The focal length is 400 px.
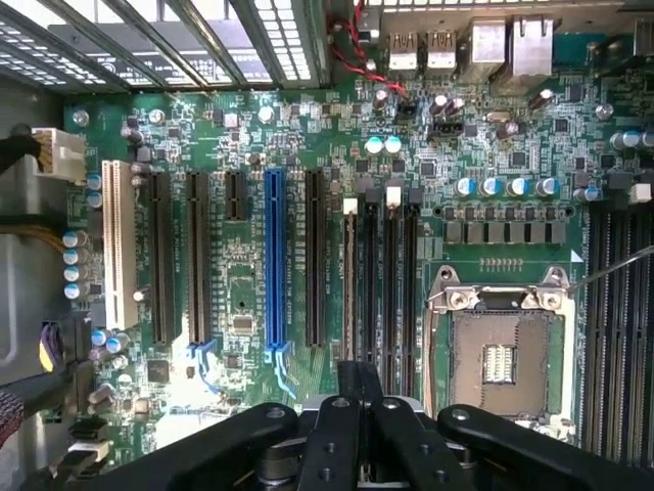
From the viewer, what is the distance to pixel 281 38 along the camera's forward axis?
0.151 metres

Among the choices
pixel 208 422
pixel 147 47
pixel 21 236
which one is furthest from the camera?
pixel 208 422

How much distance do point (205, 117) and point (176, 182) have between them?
0.038 m

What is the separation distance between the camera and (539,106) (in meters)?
0.196

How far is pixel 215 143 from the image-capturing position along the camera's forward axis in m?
0.211

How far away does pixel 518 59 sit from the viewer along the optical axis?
0.565 ft

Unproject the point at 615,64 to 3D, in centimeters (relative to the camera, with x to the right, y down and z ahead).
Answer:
(13.8, -8.8, 19.0)

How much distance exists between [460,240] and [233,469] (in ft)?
0.503

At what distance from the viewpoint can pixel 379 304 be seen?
0.209 meters

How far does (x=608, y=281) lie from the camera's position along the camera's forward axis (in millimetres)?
203

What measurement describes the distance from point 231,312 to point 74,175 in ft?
0.352

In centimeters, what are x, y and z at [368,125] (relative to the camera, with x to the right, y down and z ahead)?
(2.2, -6.4, 20.6)

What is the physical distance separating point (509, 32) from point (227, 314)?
0.191 meters

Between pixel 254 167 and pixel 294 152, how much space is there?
2.2cm

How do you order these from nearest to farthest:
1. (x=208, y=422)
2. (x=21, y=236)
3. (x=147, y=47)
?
(x=147, y=47)
(x=21, y=236)
(x=208, y=422)

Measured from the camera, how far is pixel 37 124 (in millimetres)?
204

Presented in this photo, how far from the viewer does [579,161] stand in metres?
0.200

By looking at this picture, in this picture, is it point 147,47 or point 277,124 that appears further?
point 277,124

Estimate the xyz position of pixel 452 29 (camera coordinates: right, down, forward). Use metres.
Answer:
(0.057, -0.100, 0.181)

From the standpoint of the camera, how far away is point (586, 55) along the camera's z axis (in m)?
0.195

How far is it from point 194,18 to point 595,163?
19.5 cm

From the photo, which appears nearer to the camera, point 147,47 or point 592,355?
point 147,47
